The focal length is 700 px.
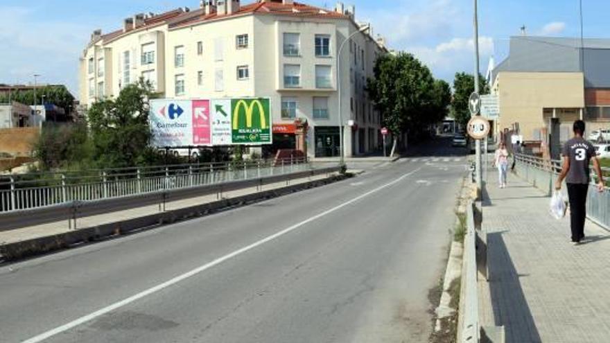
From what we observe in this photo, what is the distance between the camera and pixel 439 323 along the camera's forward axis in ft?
22.8

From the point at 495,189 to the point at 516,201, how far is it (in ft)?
19.1

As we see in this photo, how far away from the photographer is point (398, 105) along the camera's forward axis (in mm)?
72062

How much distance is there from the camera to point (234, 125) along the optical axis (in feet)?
151

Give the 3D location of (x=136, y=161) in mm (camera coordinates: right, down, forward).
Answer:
(-10649, -659, 44250)

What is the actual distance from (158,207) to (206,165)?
52.1ft

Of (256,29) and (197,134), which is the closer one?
(197,134)

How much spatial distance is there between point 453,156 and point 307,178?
3896 centimetres

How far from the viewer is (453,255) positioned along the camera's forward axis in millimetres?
10750

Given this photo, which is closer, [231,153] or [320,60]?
[231,153]

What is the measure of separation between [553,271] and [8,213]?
9361 mm

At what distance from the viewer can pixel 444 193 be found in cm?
2634

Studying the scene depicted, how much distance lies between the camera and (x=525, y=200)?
20.4 metres

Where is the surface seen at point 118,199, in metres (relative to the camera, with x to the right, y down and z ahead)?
(-4.38, 0.67, 16.45)

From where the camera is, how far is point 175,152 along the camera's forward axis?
51844 millimetres

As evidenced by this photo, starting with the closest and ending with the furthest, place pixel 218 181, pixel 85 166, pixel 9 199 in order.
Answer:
pixel 9 199 → pixel 218 181 → pixel 85 166

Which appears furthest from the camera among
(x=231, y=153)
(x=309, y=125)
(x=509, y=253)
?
(x=309, y=125)

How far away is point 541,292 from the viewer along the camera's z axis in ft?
26.0

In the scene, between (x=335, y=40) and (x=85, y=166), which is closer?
(x=85, y=166)

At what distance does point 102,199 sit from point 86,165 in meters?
27.6

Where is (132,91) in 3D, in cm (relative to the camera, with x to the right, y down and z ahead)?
(-1178, -545, 4778)

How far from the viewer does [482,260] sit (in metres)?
8.48

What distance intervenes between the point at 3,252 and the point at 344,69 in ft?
203
